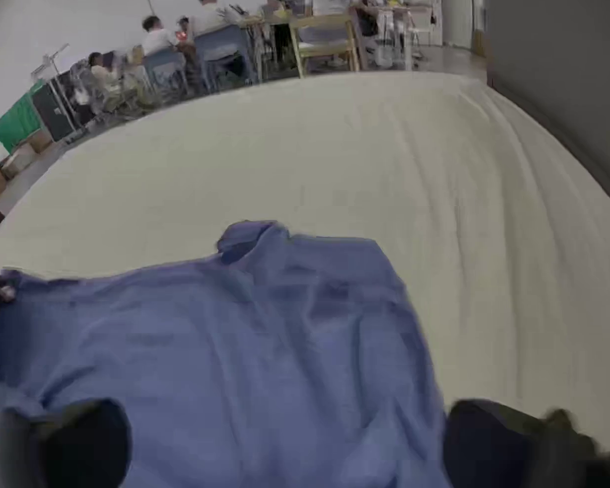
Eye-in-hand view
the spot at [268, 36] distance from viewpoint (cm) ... 312
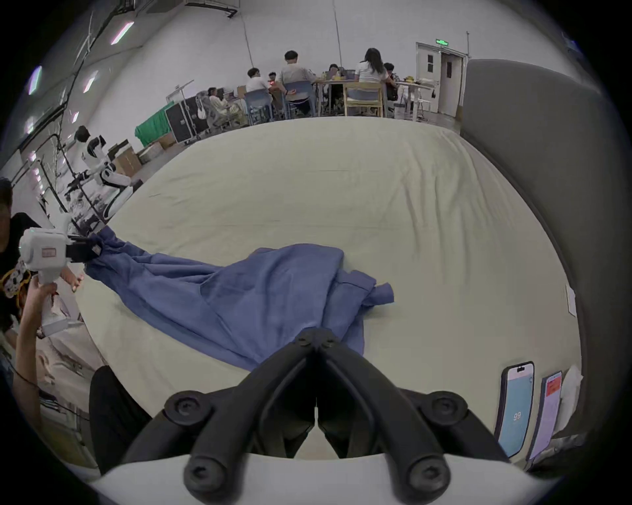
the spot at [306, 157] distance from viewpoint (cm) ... 56
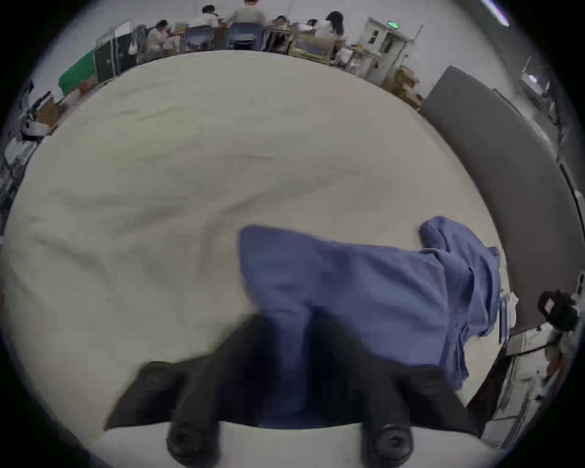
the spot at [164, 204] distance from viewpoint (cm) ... 12
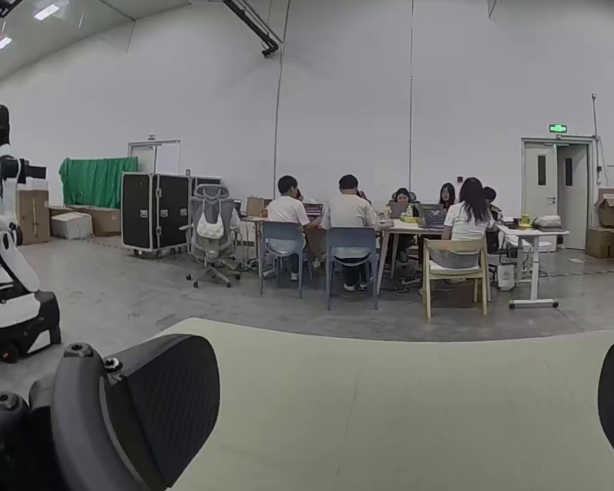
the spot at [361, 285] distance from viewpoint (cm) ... 383
